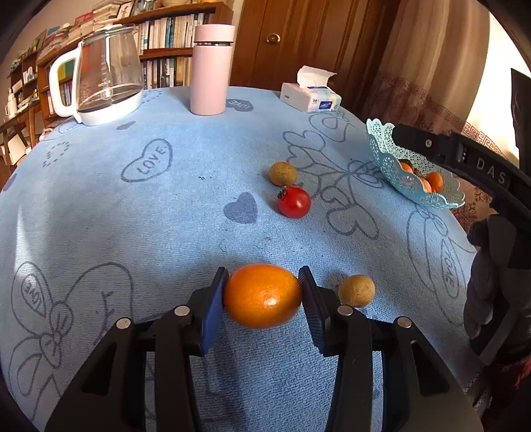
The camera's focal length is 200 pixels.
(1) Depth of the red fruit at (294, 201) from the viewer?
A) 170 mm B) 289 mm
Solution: A) 170 mm
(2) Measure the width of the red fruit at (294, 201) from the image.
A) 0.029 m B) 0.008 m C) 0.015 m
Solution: A) 0.029 m
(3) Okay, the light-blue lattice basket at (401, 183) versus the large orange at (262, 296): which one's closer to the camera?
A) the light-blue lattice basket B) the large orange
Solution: B) the large orange
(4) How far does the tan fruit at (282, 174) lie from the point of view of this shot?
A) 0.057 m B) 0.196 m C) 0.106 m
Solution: B) 0.196 m
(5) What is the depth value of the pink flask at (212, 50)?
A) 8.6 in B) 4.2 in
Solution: A) 8.6 in
